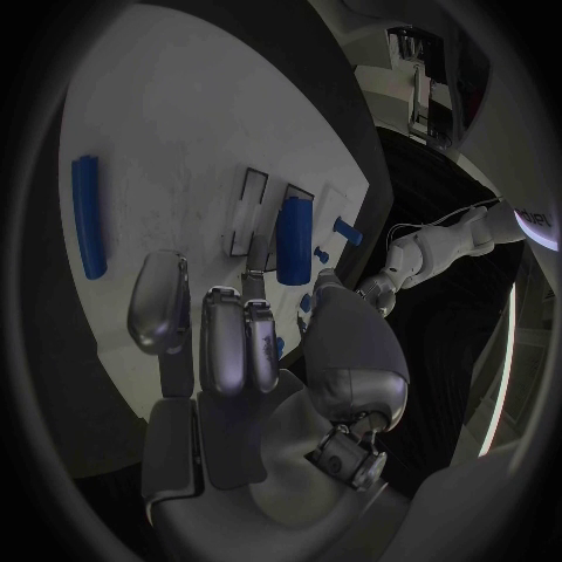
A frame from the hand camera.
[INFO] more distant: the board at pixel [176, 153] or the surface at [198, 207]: surface at [198, 207]
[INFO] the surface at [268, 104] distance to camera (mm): 89
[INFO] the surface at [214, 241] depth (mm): 119
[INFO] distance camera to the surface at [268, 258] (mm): 143
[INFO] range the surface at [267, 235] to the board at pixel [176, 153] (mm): 87
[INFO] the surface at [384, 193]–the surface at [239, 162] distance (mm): 461
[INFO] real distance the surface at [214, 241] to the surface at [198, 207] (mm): 27
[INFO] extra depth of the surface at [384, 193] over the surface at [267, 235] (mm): 241
